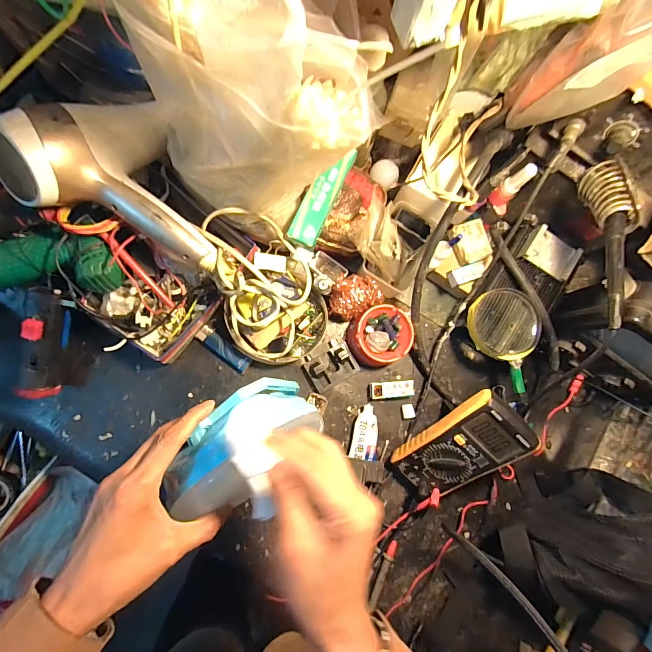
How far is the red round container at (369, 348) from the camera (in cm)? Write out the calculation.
Edges: (346, 335), (414, 335)
Physical size: about 9.7 cm
Apparent size = 414 - 346 = 68 px
Focal length: about 350 px
Depth = focal length * physical size / apparent size = 350 * 9.7 / 68 = 49.9 cm
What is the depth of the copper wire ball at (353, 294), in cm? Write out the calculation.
Edges: (329, 312), (377, 283)
Physical size: about 7.7 cm
Apparent size = sqrt((377 - 329)^2 + (312 - 283)^2) = 56 px
Depth = focal length * physical size / apparent size = 350 * 7.7 / 56 = 48.1 cm
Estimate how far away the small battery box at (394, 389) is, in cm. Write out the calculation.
Edges: (368, 392), (414, 388)
Physical size: about 6.5 cm
Apparent size = sqrt((414 - 368)^2 + (392 - 388)^2) = 46 px
Depth = focal length * physical size / apparent size = 350 * 6.5 / 46 = 49.5 cm
